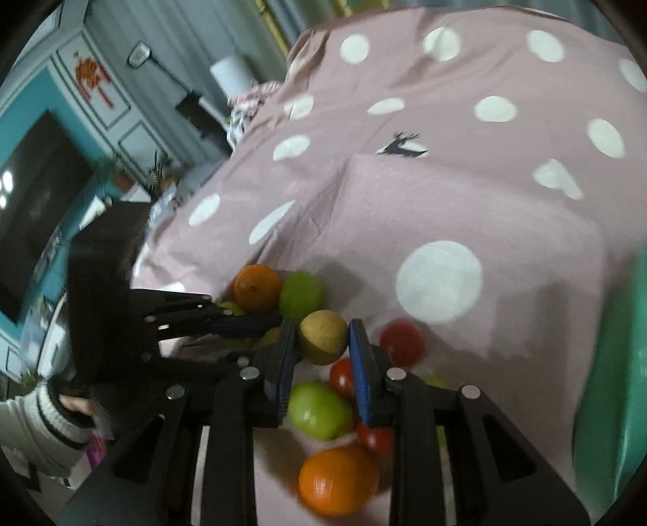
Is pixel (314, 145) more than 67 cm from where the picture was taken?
No
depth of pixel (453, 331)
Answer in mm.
Estimated at 153 mm.
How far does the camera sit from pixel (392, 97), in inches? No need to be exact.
I'd estimate 15 in.
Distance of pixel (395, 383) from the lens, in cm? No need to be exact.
7 cm from the camera.
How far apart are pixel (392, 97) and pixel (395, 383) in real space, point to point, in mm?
499 mm
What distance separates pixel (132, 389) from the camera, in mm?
I'd say 87 mm.
